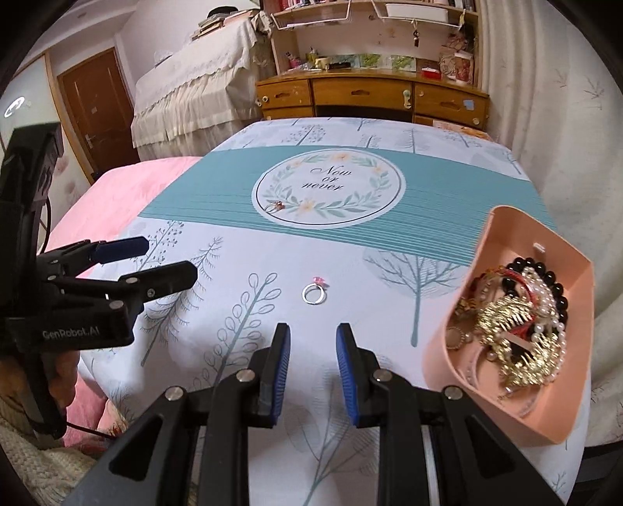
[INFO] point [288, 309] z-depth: 0.187 meters
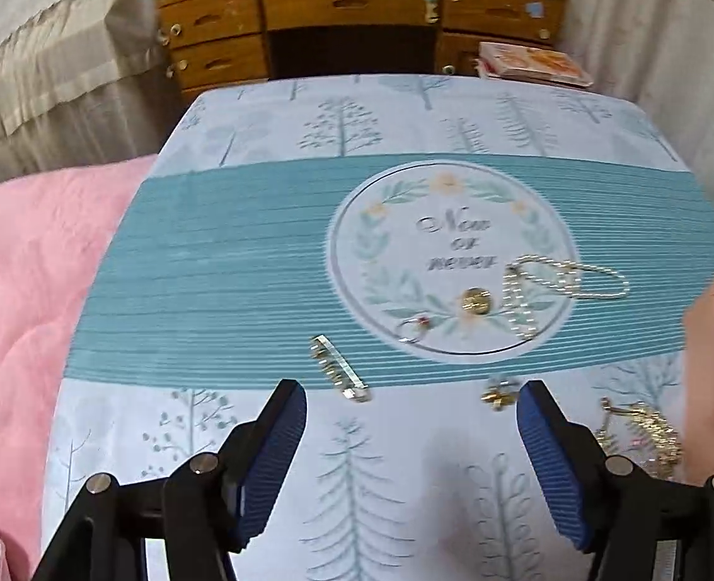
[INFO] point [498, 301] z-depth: 0.262 meters
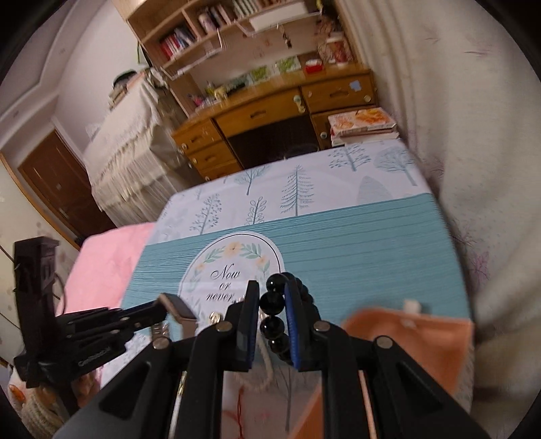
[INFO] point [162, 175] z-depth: 1.245 meters
